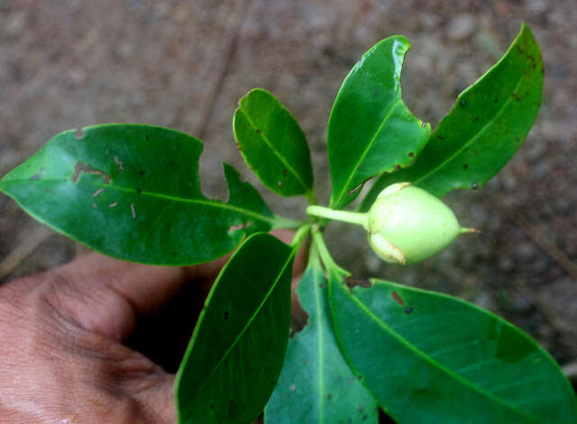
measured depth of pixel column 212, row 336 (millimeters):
220
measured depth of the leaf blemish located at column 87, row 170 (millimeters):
239
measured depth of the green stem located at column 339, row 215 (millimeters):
260
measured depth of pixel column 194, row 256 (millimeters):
251
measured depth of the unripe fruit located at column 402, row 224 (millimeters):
237
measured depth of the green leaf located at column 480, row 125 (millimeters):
268
